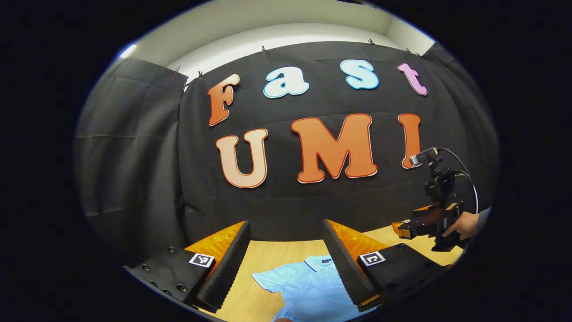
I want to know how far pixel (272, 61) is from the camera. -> 64.9 centimeters from the camera.
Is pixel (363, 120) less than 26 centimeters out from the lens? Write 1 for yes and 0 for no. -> 0
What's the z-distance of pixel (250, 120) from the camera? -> Approximately 67.2 centimeters.
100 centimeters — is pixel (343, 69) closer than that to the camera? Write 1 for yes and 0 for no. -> 1
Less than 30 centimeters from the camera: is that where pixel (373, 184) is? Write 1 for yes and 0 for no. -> 0
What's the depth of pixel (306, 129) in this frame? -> Around 59.9 centimeters.
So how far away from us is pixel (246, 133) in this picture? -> I'd say 67.4 centimeters.
